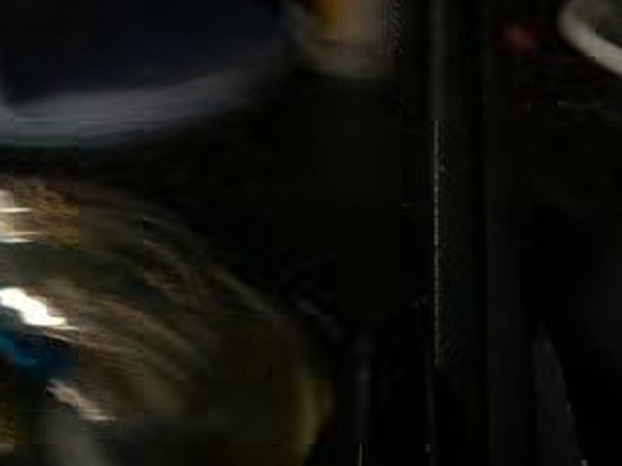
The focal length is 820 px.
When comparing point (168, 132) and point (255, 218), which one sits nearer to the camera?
point (255, 218)

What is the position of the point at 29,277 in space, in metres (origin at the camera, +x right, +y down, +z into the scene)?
(-0.092, 0.014, 0.283)

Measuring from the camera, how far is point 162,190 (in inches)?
16.78

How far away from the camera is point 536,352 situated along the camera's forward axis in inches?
3.55

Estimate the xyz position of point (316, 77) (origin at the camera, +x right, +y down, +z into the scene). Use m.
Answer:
(0.004, -0.103, 0.538)

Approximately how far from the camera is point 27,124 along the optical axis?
0.473m

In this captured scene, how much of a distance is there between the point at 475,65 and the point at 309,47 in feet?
1.436

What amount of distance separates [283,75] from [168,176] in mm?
139

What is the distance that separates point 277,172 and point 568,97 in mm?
178

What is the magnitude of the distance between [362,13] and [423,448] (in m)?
0.467

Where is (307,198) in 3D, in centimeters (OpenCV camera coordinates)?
(-0.1, -1.7, 40.3)

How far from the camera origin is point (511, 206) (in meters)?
0.103

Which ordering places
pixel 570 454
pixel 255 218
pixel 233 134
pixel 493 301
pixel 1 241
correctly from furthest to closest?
pixel 233 134, pixel 255 218, pixel 1 241, pixel 493 301, pixel 570 454

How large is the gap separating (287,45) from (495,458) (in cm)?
48.5

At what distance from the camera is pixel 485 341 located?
3.62 inches

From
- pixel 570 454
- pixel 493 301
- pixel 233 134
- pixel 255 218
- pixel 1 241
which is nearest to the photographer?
pixel 570 454

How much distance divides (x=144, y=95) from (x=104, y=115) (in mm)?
27

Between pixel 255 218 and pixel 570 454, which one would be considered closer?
pixel 570 454

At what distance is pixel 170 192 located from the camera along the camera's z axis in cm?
42.3

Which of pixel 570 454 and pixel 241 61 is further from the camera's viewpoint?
pixel 241 61

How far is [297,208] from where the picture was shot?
0.396 meters

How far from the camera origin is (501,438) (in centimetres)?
8.5

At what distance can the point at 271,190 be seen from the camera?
1.363ft
